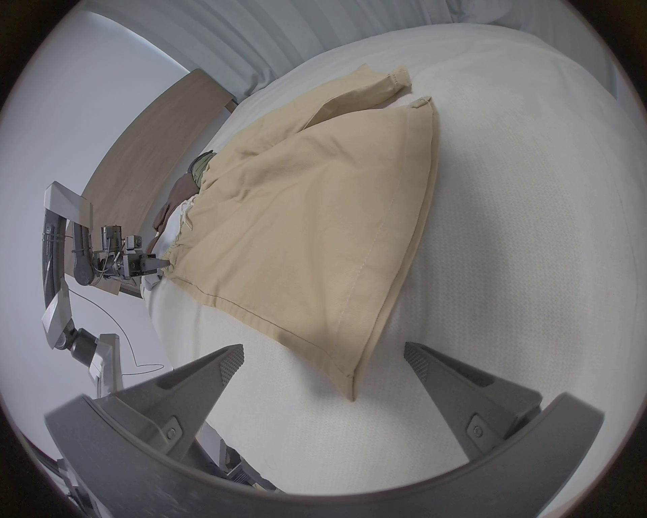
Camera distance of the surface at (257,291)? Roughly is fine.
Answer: around 0.16 m
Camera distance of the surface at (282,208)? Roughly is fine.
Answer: around 0.18 m
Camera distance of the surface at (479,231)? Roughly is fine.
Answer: around 0.08 m
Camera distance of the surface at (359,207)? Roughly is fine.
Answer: around 0.13 m
